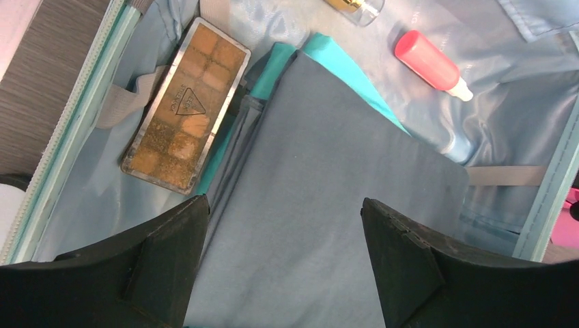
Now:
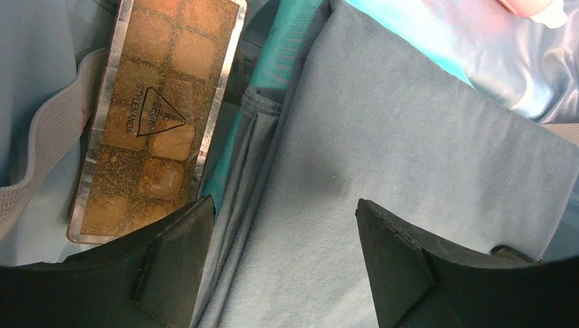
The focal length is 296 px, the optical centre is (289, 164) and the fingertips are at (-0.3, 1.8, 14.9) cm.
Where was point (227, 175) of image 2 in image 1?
[225, 149]
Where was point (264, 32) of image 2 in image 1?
[259, 73]
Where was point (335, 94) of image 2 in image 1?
[297, 103]
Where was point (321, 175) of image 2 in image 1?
[286, 153]
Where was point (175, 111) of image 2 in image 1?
[200, 105]
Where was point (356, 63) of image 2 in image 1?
[310, 87]
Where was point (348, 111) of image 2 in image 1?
[306, 115]
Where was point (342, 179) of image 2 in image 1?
[301, 160]
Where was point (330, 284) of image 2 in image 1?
[291, 247]
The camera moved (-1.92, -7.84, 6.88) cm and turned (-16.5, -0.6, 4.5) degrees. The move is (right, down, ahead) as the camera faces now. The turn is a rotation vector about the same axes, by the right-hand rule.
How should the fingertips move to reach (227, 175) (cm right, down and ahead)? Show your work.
In image 1: (225, 149)
Lens distortion: small
Without the rotation = (225, 149) rotated by (16.5, 0.6, -4.5) degrees = (220, 65)
Disparity in y = 65 - 175 = -110 px
Pixels from centre = 65 - 164 = -99 px
Depth = (focal length · move down - pixels from centre · move ahead) / disparity = (296 · (-7.84) - (-99) · 6.88) / (-110) = (-2320.64 - (-681.12)) / (-110) = -1639.52 / (-110) = 14.9 cm
Right of the camera = (x - centre x) · depth / focal length = (227 - 289) · 14.9 / 296 = -3.1 cm
Down from the camera = (y - centre y) · depth / focal length = (175 - 164) · 14.9 / 296 = 0.6 cm
From the fingertips = (right, down, depth) - fingertips = (-3.1, 0.6, 14.9) - (-0.3, 1.8, 14.9) = (-2.8, -1.2, 0.0) cm
Between the fingers? maybe
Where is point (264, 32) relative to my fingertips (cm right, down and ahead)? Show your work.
In image 1: (259, 73)
Lens distortion: small
Without the rotation = (259, 73) rotated by (16.5, 0.6, -4.5) degrees = (246, -29)
Disparity in y = -29 - 32 = -61 px
Pixels from centre = -29 - 164 = -193 px
Depth = (focal length · move down - pixels from centre · move ahead) / disparity = (296 · (-7.84) - (-193) · 6.88) / (-61) = (-2320.64 - (-1327.84)) / (-61) = -992.8 / (-61) = 16.3 cm
Right of the camera = (x - centre x) · depth / focal length = (264 - 289) · 16.3 / 296 = -1.4 cm
Down from the camera = (y - centre y) · depth / focal length = (32 - 164) · 16.3 / 296 = -7.3 cm
From the fingertips = (right, down, depth) - fingertips = (-1.4, -7.3, 16.3) - (-0.3, 1.8, 14.9) = (-1.1, -9.1, 1.4) cm
Between the fingers? no
